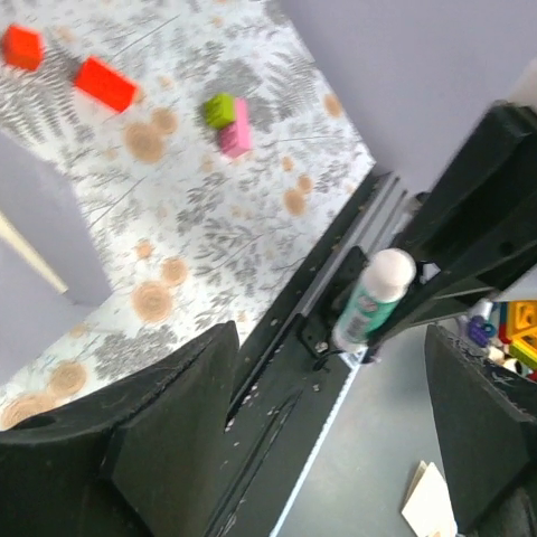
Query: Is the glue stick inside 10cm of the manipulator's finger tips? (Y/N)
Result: Y.
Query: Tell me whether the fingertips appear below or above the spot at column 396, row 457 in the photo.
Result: Above.
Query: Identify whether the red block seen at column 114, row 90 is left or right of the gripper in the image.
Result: Left.
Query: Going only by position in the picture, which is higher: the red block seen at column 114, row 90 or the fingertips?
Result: The red block seen at column 114, row 90.
